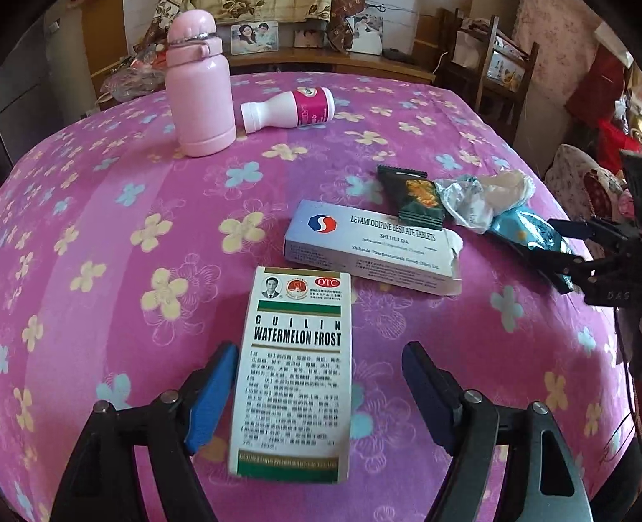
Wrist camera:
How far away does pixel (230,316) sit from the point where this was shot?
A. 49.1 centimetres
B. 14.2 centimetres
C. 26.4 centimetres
B
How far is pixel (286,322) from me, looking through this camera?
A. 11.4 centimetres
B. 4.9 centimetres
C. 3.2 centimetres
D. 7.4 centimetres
A
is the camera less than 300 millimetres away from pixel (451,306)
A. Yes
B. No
A
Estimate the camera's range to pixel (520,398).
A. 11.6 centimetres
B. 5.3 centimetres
A
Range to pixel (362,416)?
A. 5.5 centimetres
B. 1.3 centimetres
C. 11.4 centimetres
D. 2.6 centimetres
C
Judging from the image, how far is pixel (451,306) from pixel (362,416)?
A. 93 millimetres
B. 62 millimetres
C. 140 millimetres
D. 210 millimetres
A
